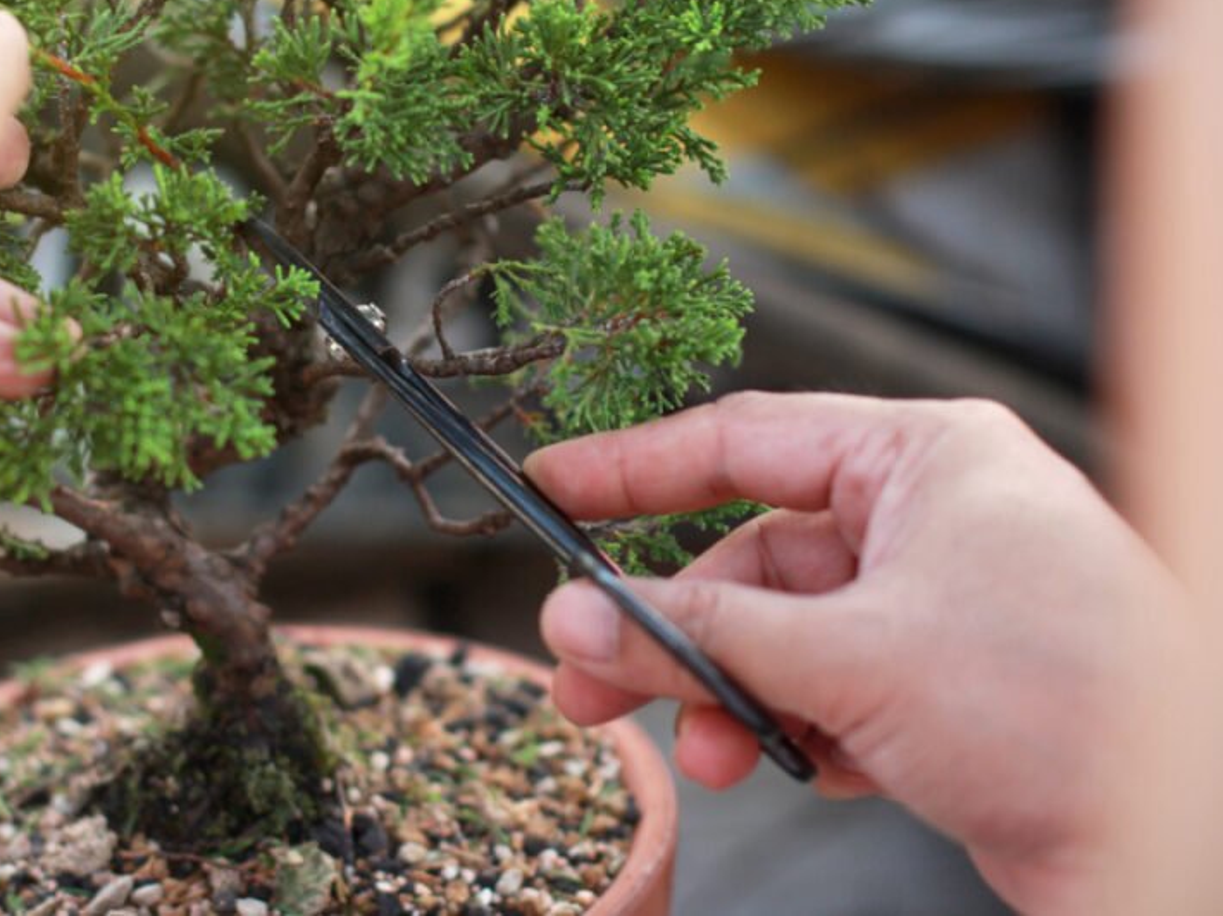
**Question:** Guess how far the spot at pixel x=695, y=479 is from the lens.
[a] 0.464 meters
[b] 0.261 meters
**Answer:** a

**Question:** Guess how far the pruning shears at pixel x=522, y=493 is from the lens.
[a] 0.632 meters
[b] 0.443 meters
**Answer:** b

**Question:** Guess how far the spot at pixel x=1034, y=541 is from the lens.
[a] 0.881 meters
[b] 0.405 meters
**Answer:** b

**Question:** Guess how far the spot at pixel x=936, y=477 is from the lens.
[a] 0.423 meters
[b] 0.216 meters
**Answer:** a

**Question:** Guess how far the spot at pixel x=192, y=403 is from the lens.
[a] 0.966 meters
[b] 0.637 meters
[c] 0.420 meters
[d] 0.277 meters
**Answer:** c

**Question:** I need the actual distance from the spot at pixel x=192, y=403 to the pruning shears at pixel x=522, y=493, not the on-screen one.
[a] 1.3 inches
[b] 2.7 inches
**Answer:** b

